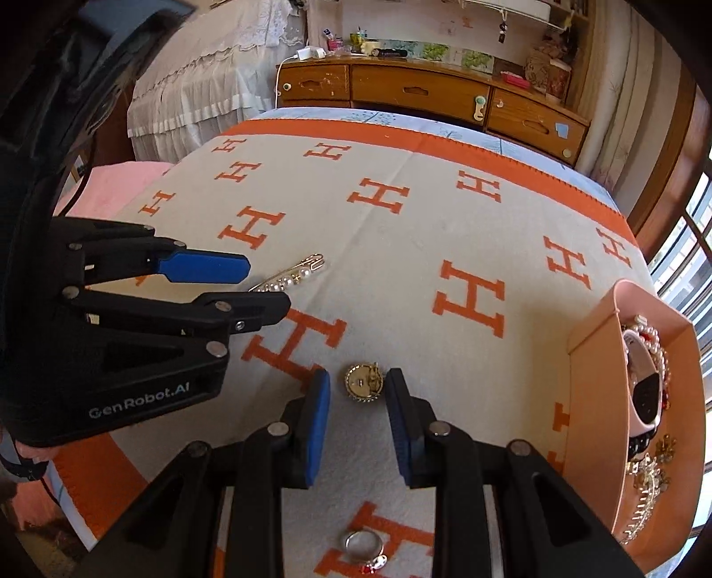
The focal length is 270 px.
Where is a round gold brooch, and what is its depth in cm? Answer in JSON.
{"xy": [364, 383], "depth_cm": 12.6}
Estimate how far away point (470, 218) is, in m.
0.204
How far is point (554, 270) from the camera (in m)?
0.172
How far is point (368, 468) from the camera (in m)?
0.106
